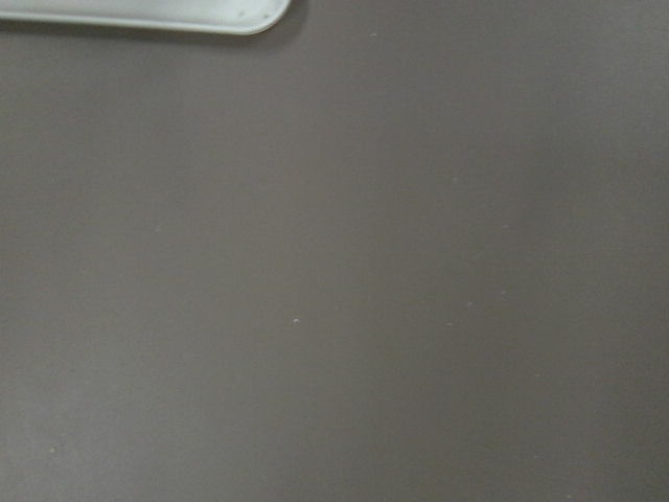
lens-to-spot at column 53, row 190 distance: 0.34 m
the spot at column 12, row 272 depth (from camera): 0.34 m
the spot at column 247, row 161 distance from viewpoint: 0.34 m
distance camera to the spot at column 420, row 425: 0.35 m
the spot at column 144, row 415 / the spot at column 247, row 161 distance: 0.20 m
